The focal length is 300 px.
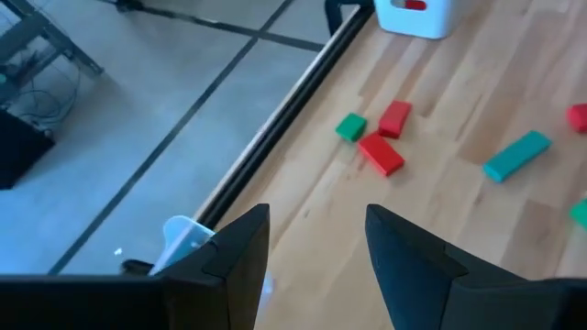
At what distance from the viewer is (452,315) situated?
61mm

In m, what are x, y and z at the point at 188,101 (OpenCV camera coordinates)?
(-0.727, -0.454, 2.015)

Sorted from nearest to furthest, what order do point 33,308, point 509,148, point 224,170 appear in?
1. point 33,308
2. point 509,148
3. point 224,170

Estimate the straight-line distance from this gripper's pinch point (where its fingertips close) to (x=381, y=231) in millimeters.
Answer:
24

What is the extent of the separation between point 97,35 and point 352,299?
11.822ft

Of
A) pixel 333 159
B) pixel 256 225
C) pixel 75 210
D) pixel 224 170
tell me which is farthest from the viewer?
pixel 75 210

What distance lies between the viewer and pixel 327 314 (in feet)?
1.084

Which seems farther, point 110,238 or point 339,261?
point 110,238

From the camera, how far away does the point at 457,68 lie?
0.437 m

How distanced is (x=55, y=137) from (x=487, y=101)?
9.320 feet

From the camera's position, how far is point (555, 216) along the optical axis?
0.309 metres

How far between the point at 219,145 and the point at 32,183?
4.898ft

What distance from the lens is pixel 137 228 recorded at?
1.603 m

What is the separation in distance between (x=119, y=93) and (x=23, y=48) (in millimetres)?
748

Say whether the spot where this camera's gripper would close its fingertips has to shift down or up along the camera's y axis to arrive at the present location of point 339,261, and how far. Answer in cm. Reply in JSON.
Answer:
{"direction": "down", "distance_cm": 9.3}

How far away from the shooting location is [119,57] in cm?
259.2

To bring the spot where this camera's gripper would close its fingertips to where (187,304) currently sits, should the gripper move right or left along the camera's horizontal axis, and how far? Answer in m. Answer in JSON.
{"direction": "left", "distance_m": 0.024}

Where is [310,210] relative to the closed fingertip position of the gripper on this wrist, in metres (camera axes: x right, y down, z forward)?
(0.010, 0.038, 0.288)

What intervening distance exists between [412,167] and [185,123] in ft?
5.822

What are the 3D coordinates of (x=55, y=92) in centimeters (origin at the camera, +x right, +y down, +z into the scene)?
(-204.2, -64.6, 250.0)

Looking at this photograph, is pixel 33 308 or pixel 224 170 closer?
pixel 33 308

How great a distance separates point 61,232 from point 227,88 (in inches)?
52.45

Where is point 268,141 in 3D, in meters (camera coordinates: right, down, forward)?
(-0.042, -0.041, 0.462)

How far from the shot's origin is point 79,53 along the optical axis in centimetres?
249.4

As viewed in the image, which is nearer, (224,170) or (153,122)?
(224,170)

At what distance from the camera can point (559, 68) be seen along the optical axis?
388 mm

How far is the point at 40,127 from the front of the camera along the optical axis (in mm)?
2298
